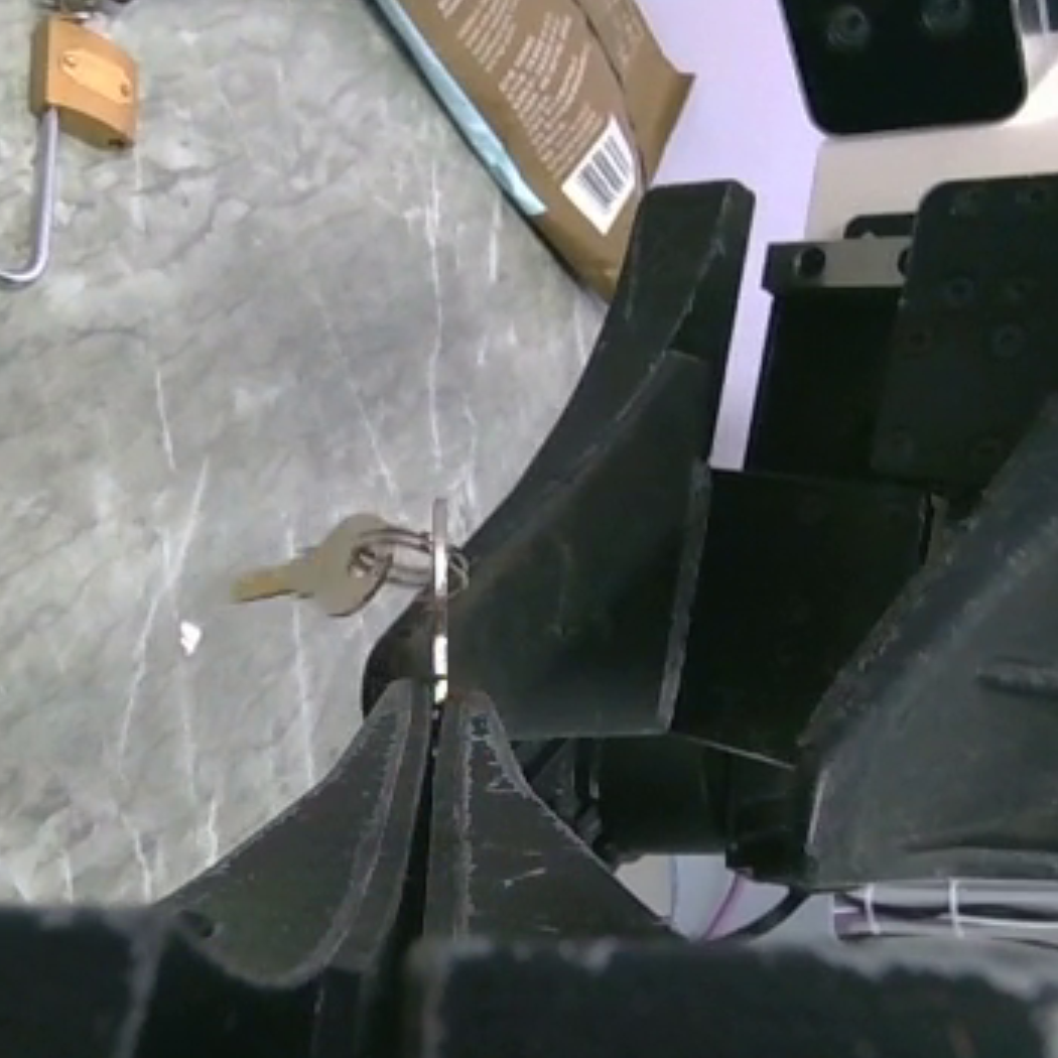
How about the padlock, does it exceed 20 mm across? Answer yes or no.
Yes

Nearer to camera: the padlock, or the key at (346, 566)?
The key

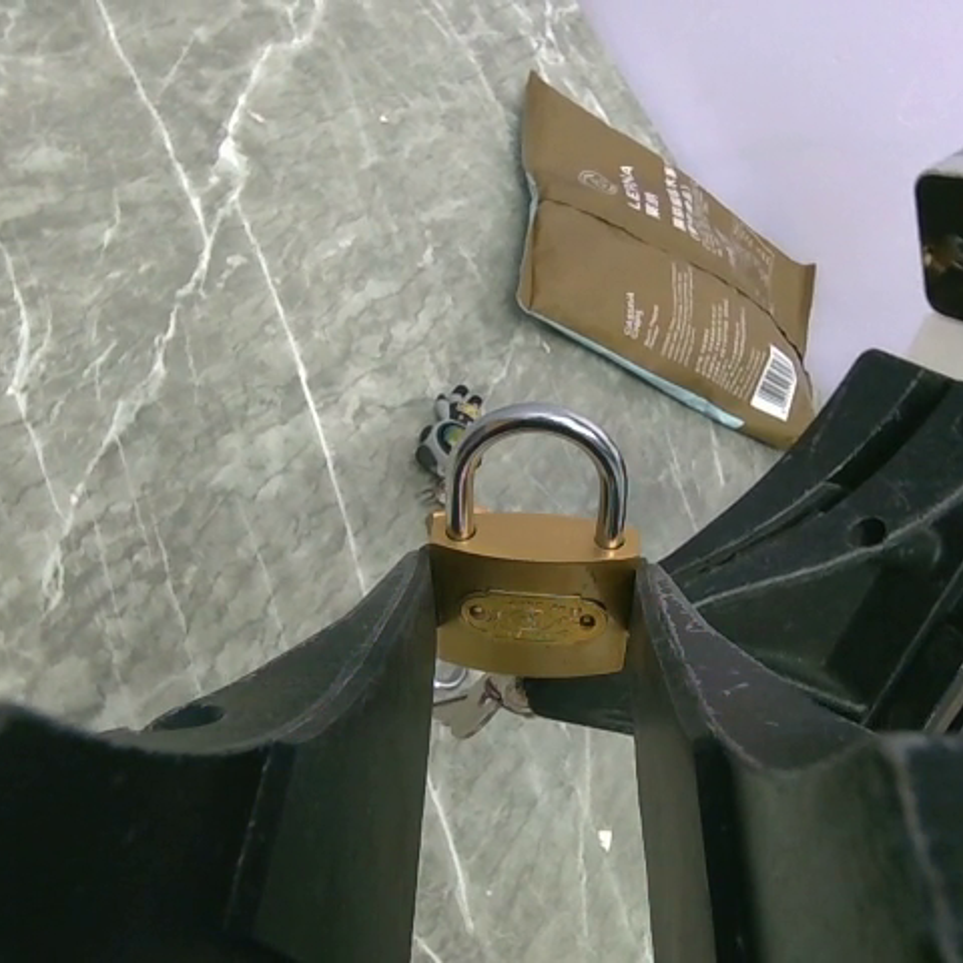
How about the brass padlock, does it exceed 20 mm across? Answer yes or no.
Yes

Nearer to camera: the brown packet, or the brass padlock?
The brass padlock

